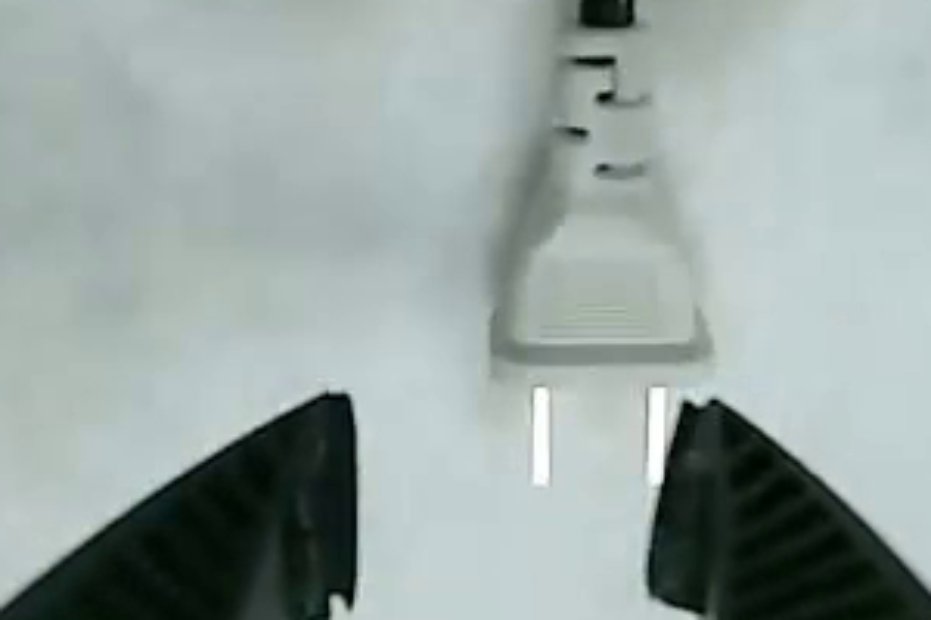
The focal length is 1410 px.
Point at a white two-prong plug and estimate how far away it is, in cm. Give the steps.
Position in the image: (597, 292)
Edges: (510, 257), (687, 257)
Span in the image = 687 - 510 = 177 px
Real span ≈ 1.9 cm
Depth = focal length · real span / span in the image = 1410 · 1.9 / 177 = 15.1 cm
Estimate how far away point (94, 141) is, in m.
0.151
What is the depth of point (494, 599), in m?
0.178
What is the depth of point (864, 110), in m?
0.147
